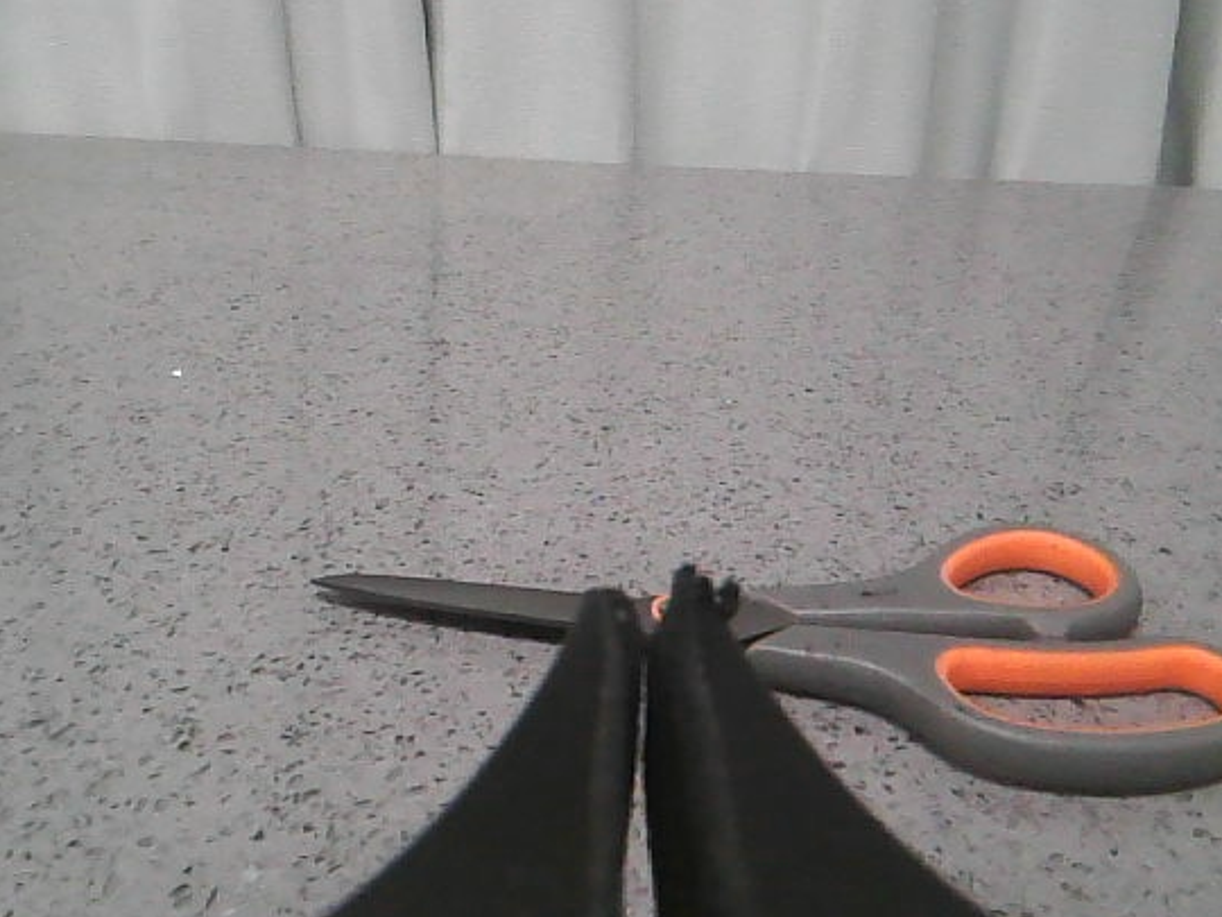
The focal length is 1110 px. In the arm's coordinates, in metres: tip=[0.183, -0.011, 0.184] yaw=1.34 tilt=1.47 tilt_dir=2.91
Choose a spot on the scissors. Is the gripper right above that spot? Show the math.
Scissors: at (874, 675)
Where the gripper would land: below the picture
Offset right in the picture ~ 0.052 m
Offset up in the picture ~ 0.087 m
Picture right, in the arm's axes = (cos(yaw), sin(yaw)) = (cos(1.34), sin(1.34)) = (0.229, 0.973)
Picture up, in the arm's axes = (-sin(yaw), cos(yaw)) = (-0.973, 0.229)
Move = offset right * picture right + offset up * picture up = 0.052 * (0.229, 0.973) + 0.087 * (-0.973, 0.229) = (-0.073, 0.071) m
New position = tip + move = (0.183, -0.011) + (-0.073, 0.071) = (0.110, 0.060) m
Distance to move = sqrt((-0.073)**2 + 0.071**2) = 0.102 m
Lined up (within 0.02 m)? 0.102 >= 0.02, so no
